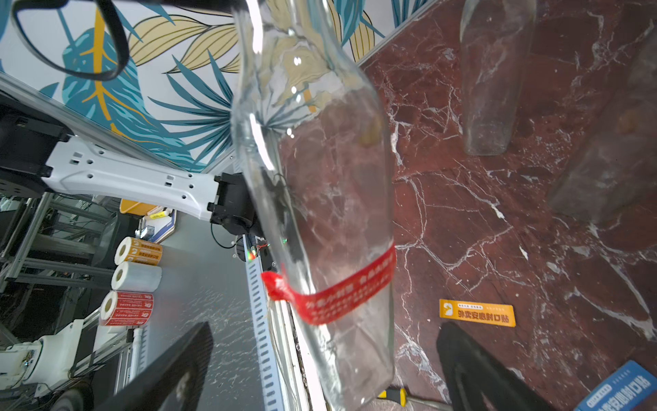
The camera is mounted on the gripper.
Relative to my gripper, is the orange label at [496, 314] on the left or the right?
right
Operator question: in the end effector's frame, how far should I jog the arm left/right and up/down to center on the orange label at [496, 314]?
20.3 centimeters right, 14.3 centimeters down
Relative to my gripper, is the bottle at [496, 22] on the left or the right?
right
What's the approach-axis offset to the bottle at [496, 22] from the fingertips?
about 17.0 centimeters
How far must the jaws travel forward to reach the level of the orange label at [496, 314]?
about 12.7 centimeters
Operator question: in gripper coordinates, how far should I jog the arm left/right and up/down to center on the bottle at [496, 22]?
14.1 centimeters right, 12.7 centimeters up
